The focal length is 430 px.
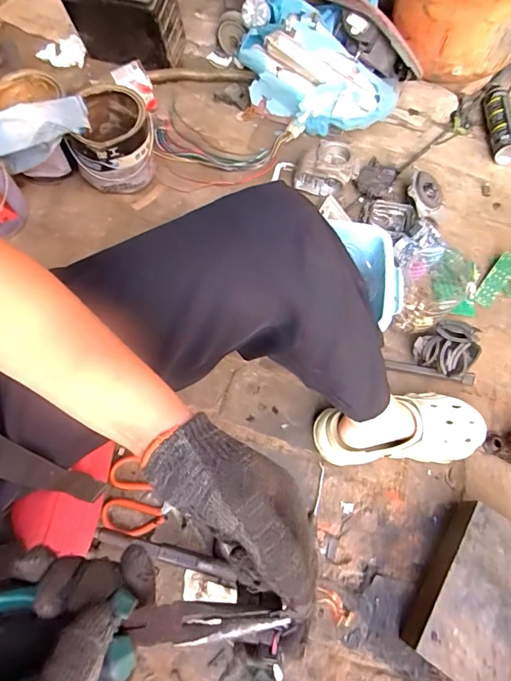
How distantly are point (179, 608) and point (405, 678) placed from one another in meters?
0.544

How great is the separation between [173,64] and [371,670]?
1.310m

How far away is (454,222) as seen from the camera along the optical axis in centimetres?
90.0

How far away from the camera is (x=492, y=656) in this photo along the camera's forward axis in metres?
0.584

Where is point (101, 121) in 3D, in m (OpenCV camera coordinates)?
(-0.343, -0.486, 0.928)

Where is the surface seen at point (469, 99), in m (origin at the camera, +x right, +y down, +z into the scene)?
(0.505, -0.570, 1.019)

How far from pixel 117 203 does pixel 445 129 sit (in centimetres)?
76.6

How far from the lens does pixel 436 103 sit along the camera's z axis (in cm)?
99.7

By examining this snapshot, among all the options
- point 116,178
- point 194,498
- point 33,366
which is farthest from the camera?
point 116,178

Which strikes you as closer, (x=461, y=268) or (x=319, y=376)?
(x=319, y=376)

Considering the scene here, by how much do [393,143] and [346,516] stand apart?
2.640 feet

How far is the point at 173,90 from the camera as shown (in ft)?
3.452

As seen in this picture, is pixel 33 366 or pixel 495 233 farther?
pixel 495 233

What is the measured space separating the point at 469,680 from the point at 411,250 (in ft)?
2.192

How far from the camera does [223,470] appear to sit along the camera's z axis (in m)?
0.256

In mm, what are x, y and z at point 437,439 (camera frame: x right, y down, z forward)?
(279, 151, 680)

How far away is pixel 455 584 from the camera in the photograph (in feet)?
2.009

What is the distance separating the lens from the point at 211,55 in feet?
3.725

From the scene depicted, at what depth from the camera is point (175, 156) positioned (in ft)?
3.218

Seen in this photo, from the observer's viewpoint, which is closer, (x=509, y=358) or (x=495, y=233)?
(x=509, y=358)

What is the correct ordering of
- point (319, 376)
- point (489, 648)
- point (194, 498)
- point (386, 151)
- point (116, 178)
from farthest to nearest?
point (386, 151), point (116, 178), point (489, 648), point (319, 376), point (194, 498)

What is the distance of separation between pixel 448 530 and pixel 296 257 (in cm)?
55.1

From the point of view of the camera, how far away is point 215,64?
3.595 feet
